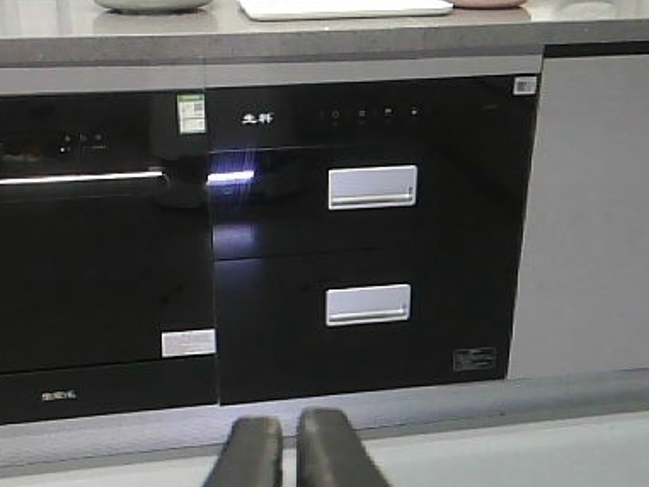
Is the spot at (142, 414) out past 70 cm from the camera?
[1] No
[2] Yes
Answer:
2
Is the cream tray located at (344, 2) out past 300 cm from the camera?
[1] Yes
[2] No
Answer:
2
Is the spot at (11, 85) out past 300 cm from the camera?
[1] Yes
[2] No
Answer:
2
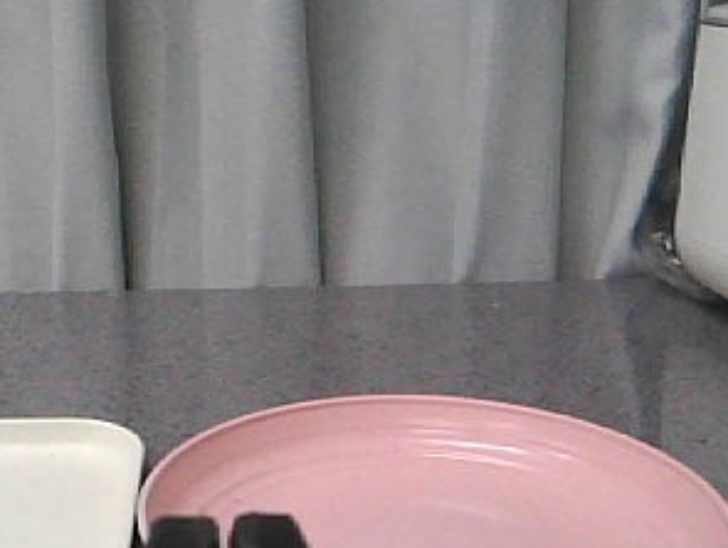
Is the grey pleated curtain located at (55, 18) out past 100 cm from the camera?
[1] No
[2] Yes
Answer:
1
Is the spot at (647, 248) out past 200 cm from the camera?
[1] No
[2] Yes
Answer:
1
Is the spot at (546, 470) out past 40 cm from the camera?
[1] No
[2] Yes
Answer:
2
